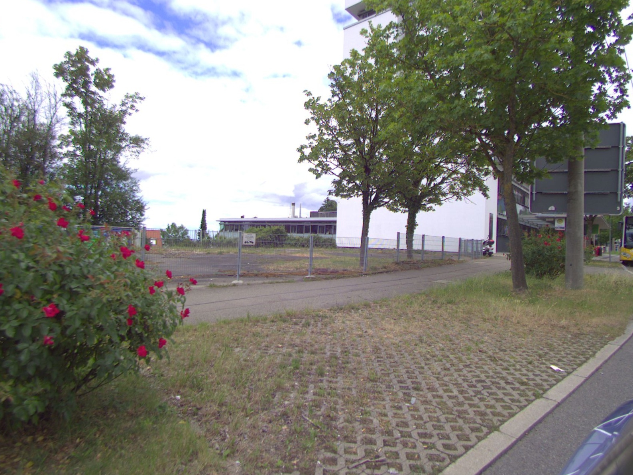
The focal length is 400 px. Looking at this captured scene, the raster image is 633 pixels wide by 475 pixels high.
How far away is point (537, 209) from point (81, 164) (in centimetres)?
2939

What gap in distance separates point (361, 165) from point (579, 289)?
8162 millimetres

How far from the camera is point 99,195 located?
98.2 feet

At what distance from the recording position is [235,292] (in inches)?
332

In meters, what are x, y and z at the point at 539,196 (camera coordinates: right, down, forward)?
(7.90, -1.40, 14.68)

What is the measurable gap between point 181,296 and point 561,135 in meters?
8.75

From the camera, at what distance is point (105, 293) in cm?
805

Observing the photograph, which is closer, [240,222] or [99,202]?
[99,202]

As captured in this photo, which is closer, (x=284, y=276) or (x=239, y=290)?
(x=239, y=290)

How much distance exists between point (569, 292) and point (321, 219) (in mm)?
48899

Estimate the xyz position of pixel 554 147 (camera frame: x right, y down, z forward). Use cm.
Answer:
(532, -194, 926)

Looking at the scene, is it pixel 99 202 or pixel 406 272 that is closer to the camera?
pixel 406 272

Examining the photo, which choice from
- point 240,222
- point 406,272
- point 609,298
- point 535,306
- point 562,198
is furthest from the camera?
point 240,222

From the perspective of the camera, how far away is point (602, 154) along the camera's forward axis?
14196 millimetres

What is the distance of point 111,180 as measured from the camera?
30139mm

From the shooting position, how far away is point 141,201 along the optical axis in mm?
32085

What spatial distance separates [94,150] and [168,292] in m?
25.6

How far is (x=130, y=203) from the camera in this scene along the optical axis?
31259mm

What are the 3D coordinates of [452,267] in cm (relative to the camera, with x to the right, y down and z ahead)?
(539, 116, 1621)

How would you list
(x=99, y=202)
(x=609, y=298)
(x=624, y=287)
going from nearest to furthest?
(x=609, y=298)
(x=624, y=287)
(x=99, y=202)

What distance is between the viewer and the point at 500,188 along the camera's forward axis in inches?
1266

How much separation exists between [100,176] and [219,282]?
79.4ft

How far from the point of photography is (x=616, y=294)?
929 centimetres
